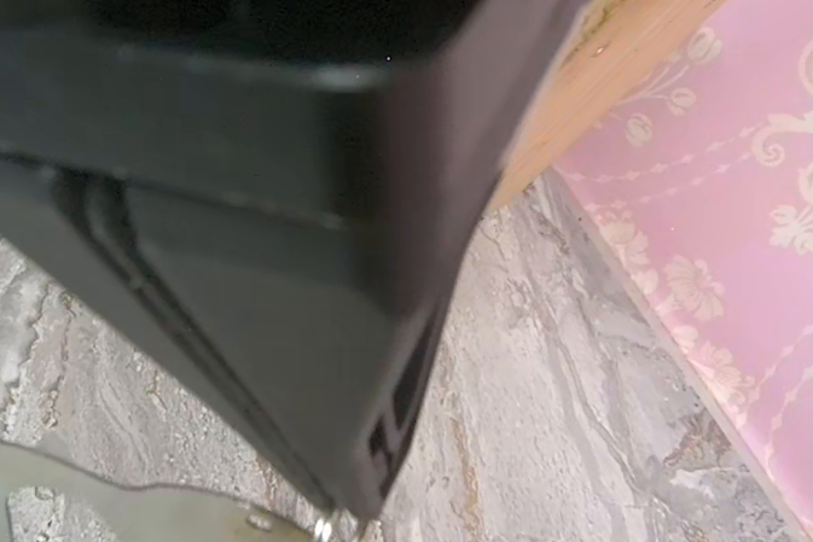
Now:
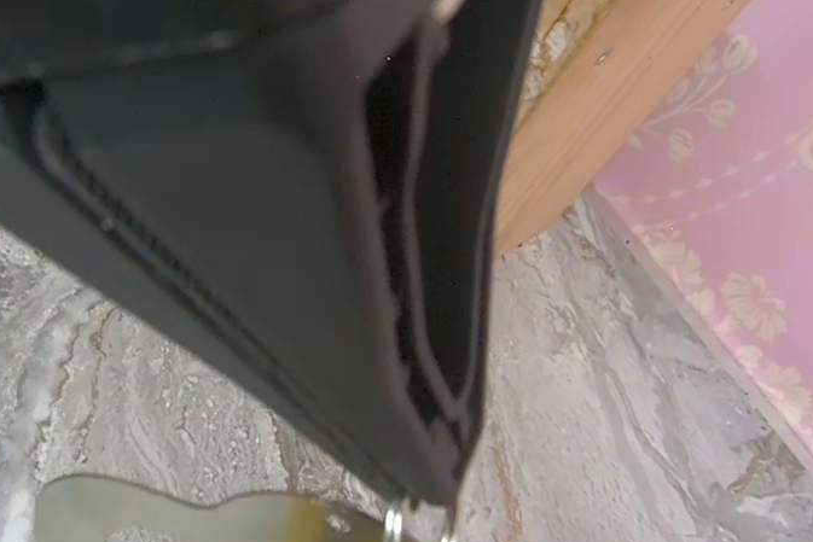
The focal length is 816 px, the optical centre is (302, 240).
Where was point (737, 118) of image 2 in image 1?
[695, 108]
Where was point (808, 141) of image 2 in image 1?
[761, 136]
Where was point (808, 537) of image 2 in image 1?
[731, 509]
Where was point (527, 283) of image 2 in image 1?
[487, 256]
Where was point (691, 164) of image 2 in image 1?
[647, 149]
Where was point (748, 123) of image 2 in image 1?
[705, 114]
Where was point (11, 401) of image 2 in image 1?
out of view
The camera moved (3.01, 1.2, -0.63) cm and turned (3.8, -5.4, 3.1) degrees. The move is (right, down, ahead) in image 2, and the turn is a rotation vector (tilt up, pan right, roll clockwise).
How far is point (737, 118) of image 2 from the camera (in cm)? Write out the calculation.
In image 1: (695, 108)
Lens distortion: small, but non-square pixels can throw off triangulation
Estimated depth ≈ 57.7 cm
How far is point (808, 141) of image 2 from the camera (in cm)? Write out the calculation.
In image 1: (761, 136)
Lens distortion: small
Corrected for the turn = (761, 136) rotated by (-3.8, 5.4, -3.1) degrees = (859, 158)
Disparity in x = 859 - 808 = 51 px
Pixels from centre = 859 - 302 = 557 px
Depth = (focal length × move right - pixels from centre × move ahead) / disparity = (816 × 3.01 - 557 × (-0.63)) / 51 = (2456.16 - (-350.91)) / 51 = 2807.07 / 51 = 55.0 cm
